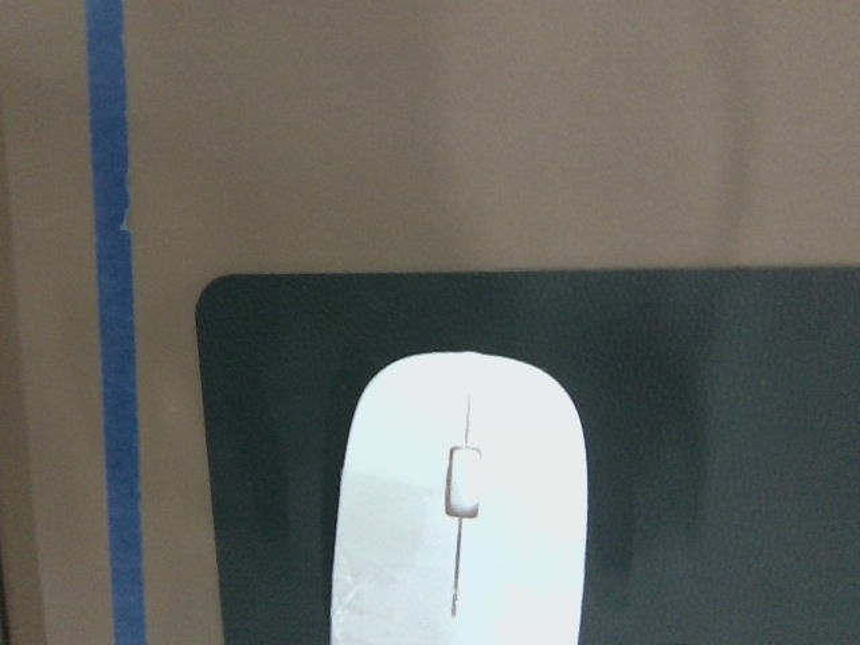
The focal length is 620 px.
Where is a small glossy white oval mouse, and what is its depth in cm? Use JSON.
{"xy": [464, 507], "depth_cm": 13.5}
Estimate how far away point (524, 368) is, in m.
0.148
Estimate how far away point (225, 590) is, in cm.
17.6
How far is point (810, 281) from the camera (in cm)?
14.8
